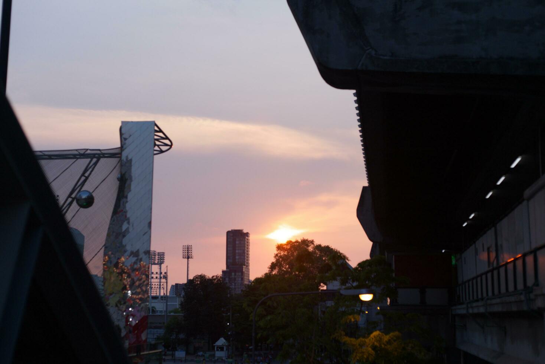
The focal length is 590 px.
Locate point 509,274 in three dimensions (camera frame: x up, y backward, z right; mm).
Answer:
(-3198, -20516, 8196)

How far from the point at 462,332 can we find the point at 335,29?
95.7 ft

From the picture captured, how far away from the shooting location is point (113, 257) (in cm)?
4072

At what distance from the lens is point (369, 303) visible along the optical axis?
111 ft

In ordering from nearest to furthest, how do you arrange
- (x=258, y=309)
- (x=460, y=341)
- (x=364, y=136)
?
1. (x=364, y=136)
2. (x=460, y=341)
3. (x=258, y=309)

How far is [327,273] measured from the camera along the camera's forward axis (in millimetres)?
37312

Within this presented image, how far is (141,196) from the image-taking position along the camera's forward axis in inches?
1671

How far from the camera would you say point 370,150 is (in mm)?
21844

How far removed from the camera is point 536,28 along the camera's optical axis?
1352 cm

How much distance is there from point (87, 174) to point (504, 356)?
31895mm

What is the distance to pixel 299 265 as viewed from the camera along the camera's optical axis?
188 feet

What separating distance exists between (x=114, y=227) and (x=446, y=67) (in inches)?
1280

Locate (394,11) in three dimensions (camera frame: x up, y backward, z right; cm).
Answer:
(403, -1405, 288)

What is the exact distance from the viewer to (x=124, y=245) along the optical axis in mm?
41156

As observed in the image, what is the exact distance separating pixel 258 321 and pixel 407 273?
13268 mm

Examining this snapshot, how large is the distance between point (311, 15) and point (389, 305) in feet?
118

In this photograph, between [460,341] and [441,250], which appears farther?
[441,250]

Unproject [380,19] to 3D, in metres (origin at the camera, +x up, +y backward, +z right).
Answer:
(3.83, -14.03, 2.55)

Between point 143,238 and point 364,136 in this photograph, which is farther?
point 143,238

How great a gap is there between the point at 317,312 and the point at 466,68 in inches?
1117

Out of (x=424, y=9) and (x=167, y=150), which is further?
(x=167, y=150)

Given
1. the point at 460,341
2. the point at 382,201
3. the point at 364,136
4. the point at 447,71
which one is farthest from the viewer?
the point at 460,341

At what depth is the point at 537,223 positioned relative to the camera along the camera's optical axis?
61.9 ft
